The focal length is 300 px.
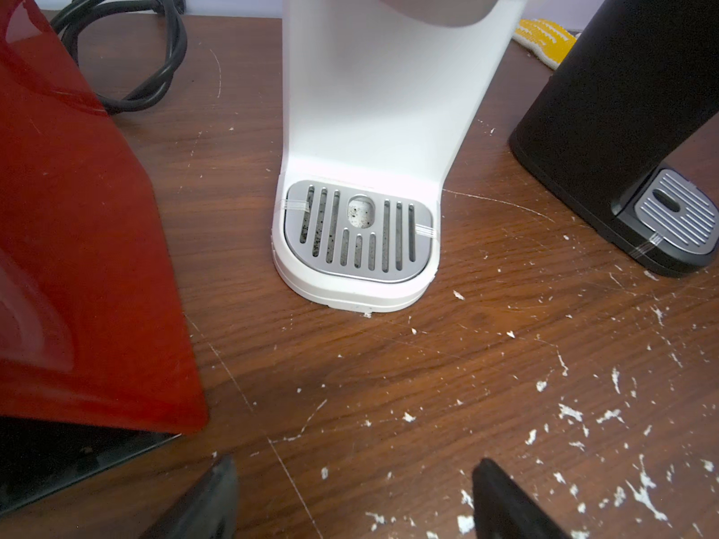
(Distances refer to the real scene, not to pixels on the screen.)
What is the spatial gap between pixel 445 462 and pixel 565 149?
0.27 m

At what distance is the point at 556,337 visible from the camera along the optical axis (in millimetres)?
226

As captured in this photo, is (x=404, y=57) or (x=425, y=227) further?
(x=425, y=227)

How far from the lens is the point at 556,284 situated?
0.25 metres

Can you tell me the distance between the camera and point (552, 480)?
177 millimetres

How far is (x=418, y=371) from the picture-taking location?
0.629 feet

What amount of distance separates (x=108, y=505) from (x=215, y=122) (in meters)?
0.25

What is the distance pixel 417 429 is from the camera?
175mm

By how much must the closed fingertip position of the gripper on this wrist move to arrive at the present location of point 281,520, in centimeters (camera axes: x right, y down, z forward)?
(-3.6, 6.0, 4.8)

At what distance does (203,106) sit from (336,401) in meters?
0.26

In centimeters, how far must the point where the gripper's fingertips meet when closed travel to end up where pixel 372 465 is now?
8.3

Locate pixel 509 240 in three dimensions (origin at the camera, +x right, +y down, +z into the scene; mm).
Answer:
(128, -22, 264)

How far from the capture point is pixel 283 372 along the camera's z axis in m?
0.17

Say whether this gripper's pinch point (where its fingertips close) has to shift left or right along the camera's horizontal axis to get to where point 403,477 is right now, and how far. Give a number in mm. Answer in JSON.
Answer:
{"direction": "right", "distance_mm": 26}

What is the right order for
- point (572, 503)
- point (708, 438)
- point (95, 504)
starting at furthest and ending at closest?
point (708, 438) > point (572, 503) > point (95, 504)

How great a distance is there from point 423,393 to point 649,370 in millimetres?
183

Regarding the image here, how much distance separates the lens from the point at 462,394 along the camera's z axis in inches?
7.50

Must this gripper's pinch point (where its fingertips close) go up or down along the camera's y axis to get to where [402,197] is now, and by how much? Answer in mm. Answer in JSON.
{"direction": "up", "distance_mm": 103}

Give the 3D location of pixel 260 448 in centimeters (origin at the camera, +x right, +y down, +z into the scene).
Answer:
(-5.2, 8.8, 15.4)

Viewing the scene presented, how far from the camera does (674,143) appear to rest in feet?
0.77

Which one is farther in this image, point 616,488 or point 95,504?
point 616,488

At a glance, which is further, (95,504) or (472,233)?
(472,233)

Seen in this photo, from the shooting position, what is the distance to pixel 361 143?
206 millimetres

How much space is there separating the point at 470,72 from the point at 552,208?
0.18m

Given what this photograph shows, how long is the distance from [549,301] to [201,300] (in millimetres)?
253

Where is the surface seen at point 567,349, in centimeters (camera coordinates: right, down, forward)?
(15.1, 5.5, 22.2)

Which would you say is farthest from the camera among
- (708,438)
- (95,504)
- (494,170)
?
(494,170)
